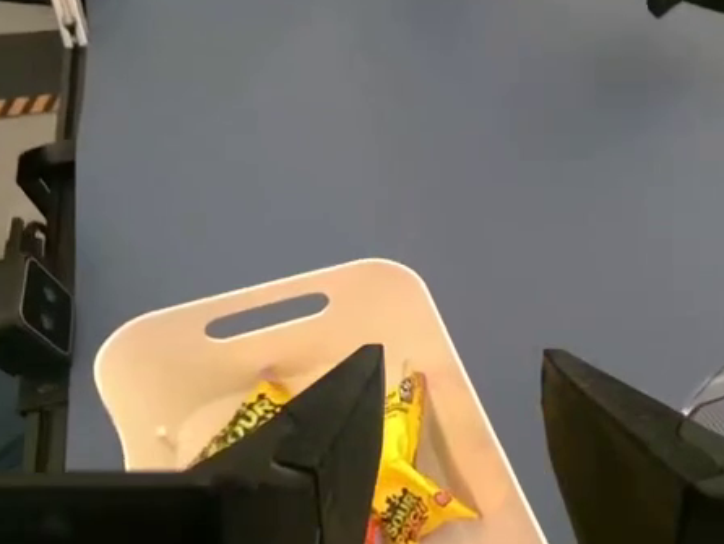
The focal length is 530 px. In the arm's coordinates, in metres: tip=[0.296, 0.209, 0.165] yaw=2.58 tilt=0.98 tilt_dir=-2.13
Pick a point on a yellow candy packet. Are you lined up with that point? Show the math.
Yellow candy packet: pixel (263, 398)
Where the gripper would land if it went straight down: (445, 512)
Offset right in the image ~ -0.087 m
Offset up in the image ~ 0.053 m
Image right, in the arm's axes = (cos(yaw), sin(yaw)) = (cos(2.58), sin(2.58)) = (-0.846, 0.533)
Image up, in the arm's axes = (-sin(yaw), cos(yaw)) = (-0.533, -0.846)
Move = offset right * image right + offset up * image up = -0.087 * (-0.846, 0.533) + 0.053 * (-0.533, -0.846) = (0.045, -0.091) m
Goal = tip + move = (0.296, 0.209) + (0.045, -0.091) = (0.341, 0.118) m
Distance to move = sqrt(0.045**2 + (-0.091)**2) = 0.102 m
Lined up (within 0.02 m)? 0.102 >= 0.02, so no
